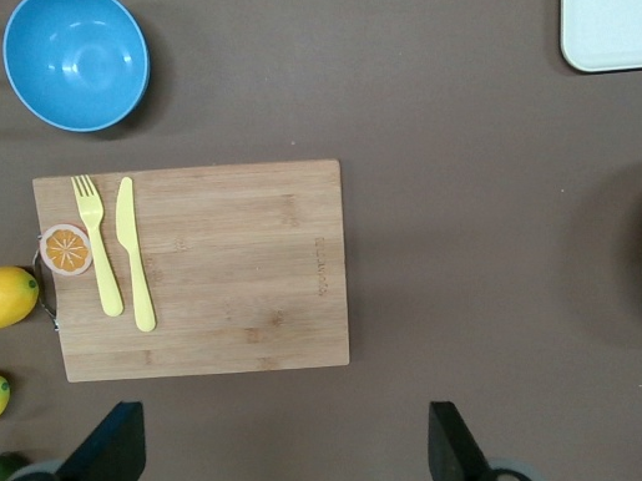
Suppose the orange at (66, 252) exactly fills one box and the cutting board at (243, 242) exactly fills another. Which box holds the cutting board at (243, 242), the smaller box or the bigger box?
the bigger box
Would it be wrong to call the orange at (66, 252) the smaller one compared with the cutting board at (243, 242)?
no
